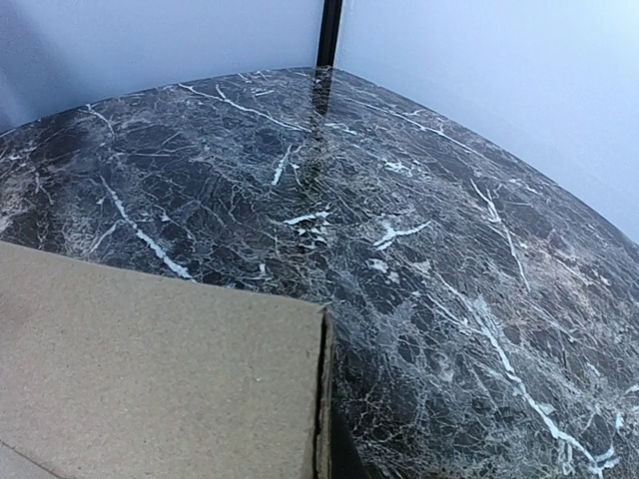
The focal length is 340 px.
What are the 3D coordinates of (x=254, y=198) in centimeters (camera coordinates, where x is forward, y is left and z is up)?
(28.7, 4.8, 3.6)

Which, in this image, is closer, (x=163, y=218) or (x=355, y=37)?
(x=163, y=218)

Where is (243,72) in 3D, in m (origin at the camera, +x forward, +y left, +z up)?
(0.635, 0.137, 0.345)

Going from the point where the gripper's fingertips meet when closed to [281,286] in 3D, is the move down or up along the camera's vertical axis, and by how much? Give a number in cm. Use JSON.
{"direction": "up", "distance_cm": 2.2}

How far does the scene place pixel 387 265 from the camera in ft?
0.801

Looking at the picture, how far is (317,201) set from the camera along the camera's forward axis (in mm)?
294

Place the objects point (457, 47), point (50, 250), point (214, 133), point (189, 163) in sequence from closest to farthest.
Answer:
1. point (50, 250)
2. point (189, 163)
3. point (214, 133)
4. point (457, 47)

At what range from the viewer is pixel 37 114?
16.17 inches

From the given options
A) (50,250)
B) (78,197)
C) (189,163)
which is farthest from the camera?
(189,163)

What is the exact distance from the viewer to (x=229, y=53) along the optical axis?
1.936 feet

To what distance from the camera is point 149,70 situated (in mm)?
505

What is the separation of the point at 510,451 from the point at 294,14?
2.582 feet

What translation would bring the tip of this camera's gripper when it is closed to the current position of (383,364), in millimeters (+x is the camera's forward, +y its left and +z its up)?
(89, -42, -19)

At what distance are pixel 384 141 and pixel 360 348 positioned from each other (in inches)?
11.65

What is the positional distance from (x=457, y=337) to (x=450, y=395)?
4.3 cm

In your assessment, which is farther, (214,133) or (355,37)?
(355,37)

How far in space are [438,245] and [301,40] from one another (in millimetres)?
621

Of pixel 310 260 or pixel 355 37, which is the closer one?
pixel 310 260

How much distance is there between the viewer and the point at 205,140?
36.1cm

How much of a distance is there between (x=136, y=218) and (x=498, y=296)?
29.1 centimetres

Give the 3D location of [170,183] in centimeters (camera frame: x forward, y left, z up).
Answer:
(29.2, 12.8, 5.3)

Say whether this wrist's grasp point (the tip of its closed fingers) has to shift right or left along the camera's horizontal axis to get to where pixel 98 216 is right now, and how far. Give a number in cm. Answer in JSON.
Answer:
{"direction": "left", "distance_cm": 17.7}

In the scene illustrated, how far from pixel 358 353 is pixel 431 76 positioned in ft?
1.801

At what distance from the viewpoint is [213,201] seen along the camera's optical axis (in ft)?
0.914

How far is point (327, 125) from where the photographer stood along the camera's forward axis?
1.396 feet

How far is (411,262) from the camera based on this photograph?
24.9 centimetres

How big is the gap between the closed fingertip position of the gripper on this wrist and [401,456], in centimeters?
8.7
